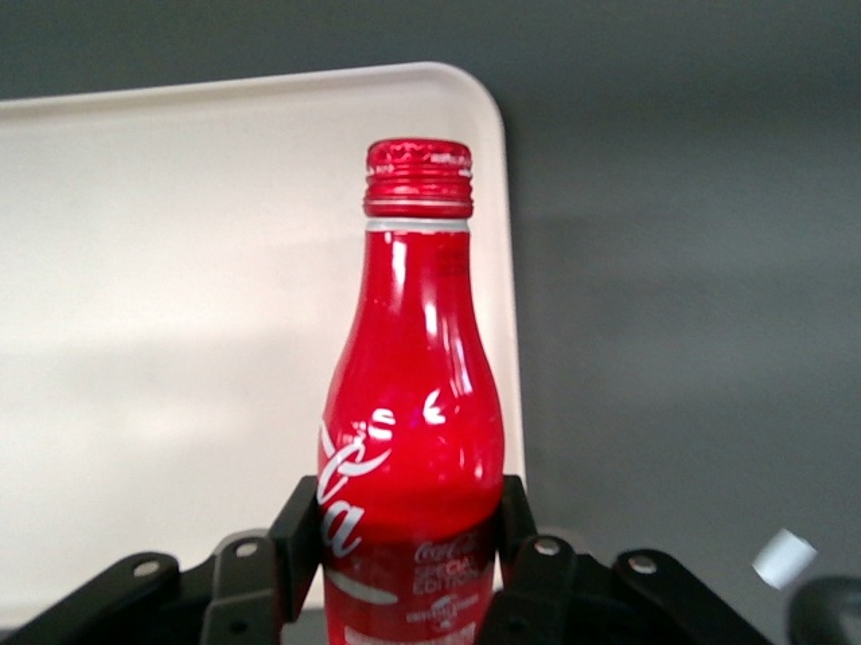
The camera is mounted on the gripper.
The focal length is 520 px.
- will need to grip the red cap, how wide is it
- ~2.4 centimetres
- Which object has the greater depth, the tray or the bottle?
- the tray
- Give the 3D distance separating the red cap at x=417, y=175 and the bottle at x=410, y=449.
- ~6.3 centimetres
